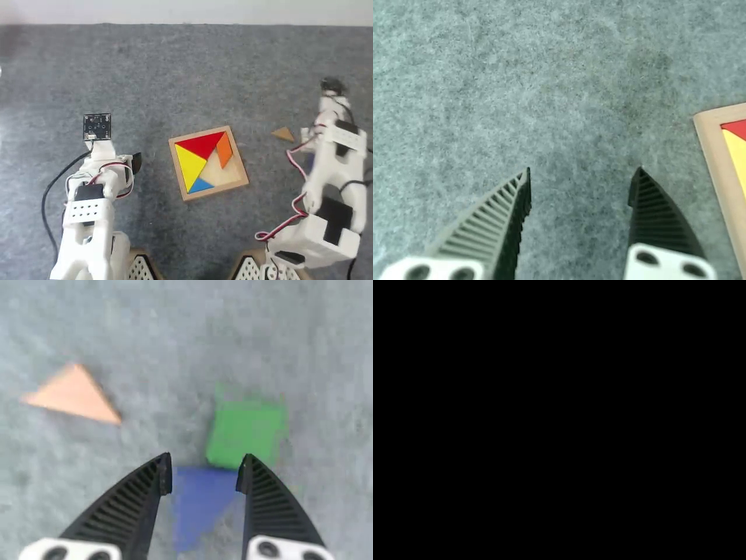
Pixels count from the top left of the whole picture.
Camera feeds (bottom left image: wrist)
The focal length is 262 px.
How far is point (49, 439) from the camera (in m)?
0.14
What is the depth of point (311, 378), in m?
0.15
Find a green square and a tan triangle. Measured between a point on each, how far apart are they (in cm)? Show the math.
Green square: at (247, 433), depth ≈ 14.1 cm
Tan triangle: at (73, 393), depth ≈ 13.2 cm
Difference in the image plane ≈ 9.2 cm
Depth difference = 14.1 - 13.2 = 0.9 cm
Distance = √(difference in the image plane² + depth difference²) = √(9.2² + 0.9²) = 9.2 cm
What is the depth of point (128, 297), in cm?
13.5
